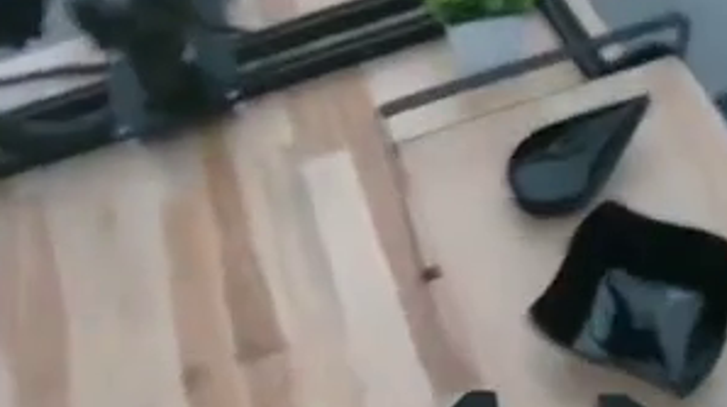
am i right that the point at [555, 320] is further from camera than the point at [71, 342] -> no
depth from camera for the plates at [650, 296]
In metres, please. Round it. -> 0.39 m from the camera.
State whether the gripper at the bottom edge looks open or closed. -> It looks open.
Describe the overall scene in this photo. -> A blurry view looks down on a light wooden surface made of strips in different shades, with a paler wooden panel on the right. Two glossy black dishes sit on the panel, one teardrop-shaped and one squarish with wavy edges. Dark bars and a green plant in a pale pot are near the top.
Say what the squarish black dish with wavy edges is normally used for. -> Holding or serving food.
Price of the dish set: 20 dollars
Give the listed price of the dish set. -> 20 dollars
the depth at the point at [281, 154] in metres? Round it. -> Somewhere near 0.79 m.
